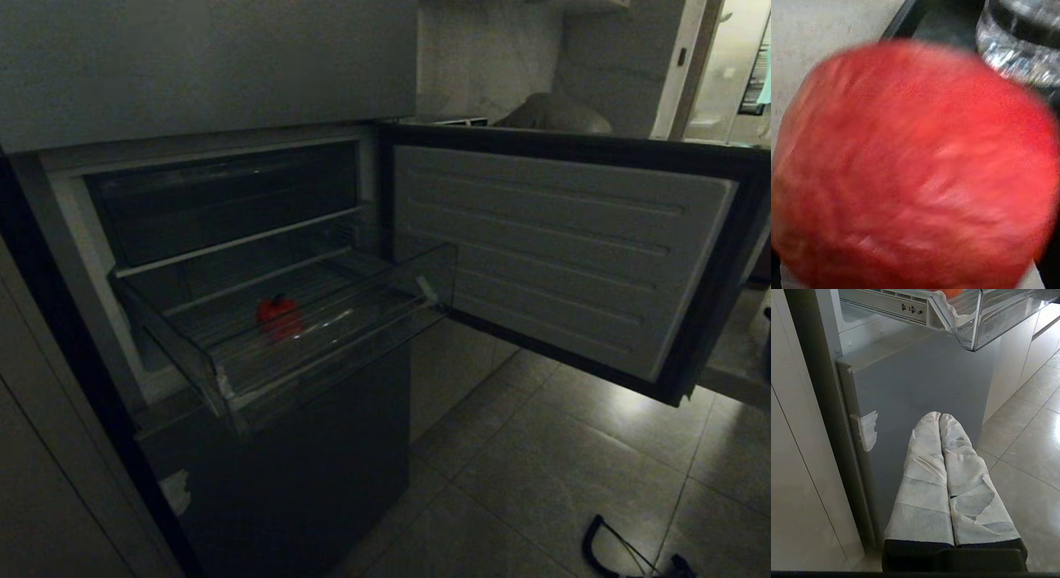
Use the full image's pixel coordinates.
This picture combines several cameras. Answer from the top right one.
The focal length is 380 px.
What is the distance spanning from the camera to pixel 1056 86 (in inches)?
9.11

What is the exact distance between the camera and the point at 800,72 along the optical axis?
0.768ft

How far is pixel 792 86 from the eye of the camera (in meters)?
0.225

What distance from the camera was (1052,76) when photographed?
0.226m

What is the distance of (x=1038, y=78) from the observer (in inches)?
8.92
